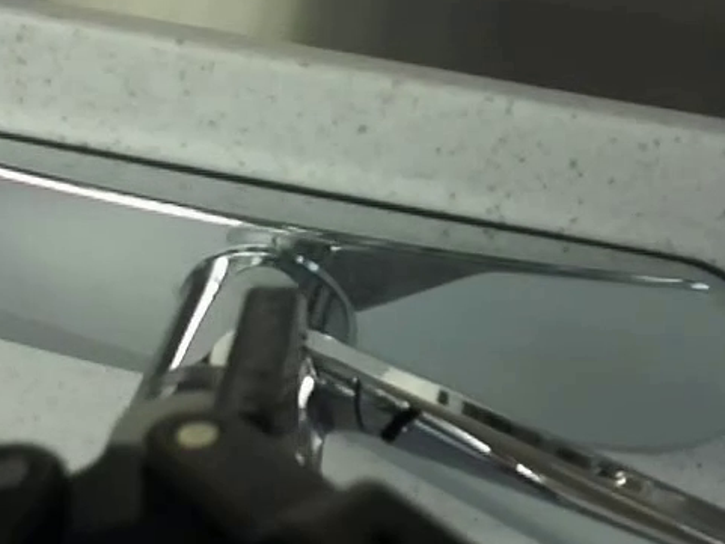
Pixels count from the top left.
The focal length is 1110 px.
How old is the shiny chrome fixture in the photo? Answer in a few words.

Can't tell from the photo.

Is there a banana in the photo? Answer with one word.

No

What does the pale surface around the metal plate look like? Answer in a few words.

A speckled, light-coloured countertop.

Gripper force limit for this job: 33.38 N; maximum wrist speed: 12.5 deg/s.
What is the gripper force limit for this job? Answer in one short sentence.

The gripper force limit is 33.38 N.

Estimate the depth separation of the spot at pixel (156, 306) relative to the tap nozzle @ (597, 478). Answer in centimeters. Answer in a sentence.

It's 8.1 cm farther away.

